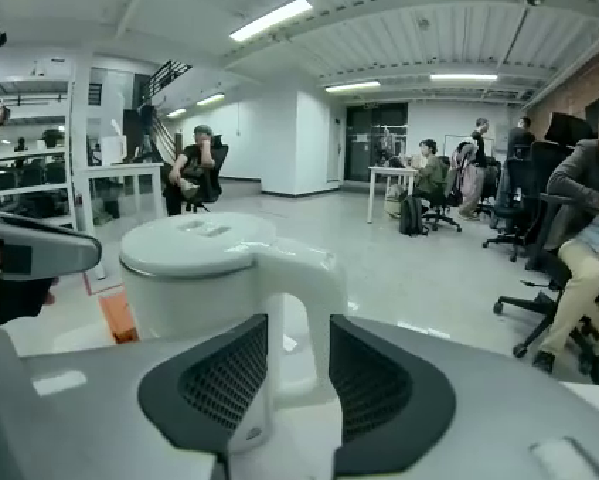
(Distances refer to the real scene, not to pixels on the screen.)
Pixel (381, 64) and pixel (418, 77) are 0.94 metres apart.
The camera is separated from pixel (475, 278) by 1.41 metres.
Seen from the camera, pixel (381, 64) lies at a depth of 3.29 metres.
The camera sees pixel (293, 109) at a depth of 4.02 metres.
